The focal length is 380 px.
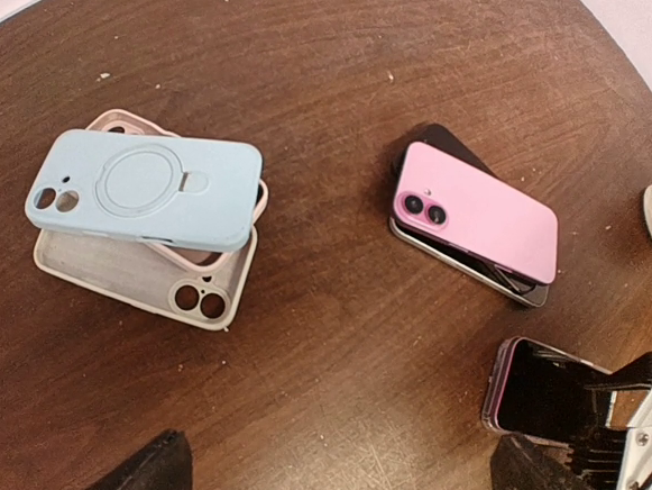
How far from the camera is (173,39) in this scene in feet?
0.938

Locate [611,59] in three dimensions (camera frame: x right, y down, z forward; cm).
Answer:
(44.9, -30.4, 43.4)

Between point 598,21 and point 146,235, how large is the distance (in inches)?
29.61

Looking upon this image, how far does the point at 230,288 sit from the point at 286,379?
0.068 metres

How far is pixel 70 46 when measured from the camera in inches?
10.53

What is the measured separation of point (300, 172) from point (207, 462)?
0.685ft

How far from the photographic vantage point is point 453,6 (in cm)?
37.1

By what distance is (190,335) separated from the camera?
0.742ft

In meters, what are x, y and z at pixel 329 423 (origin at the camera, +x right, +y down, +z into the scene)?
(0.002, 0.115, 0.226)

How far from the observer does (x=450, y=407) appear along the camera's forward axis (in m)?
0.243

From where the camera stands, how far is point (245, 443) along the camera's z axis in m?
0.213

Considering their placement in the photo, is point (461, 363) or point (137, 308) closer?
point (137, 308)

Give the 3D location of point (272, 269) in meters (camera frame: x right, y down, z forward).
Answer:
(-0.036, 0.016, 0.248)

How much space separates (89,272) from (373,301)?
0.642 feet

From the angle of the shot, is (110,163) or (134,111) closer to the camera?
(110,163)

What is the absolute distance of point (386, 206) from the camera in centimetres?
27.6

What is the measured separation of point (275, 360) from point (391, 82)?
0.249m

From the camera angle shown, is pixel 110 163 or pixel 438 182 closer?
pixel 110 163

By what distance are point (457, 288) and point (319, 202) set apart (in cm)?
12.0

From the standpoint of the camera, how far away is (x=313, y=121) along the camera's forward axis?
0.285m

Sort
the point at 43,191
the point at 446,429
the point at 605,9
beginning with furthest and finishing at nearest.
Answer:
the point at 605,9 > the point at 446,429 > the point at 43,191

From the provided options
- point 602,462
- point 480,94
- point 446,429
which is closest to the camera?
point 602,462

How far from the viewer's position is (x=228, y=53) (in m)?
0.291
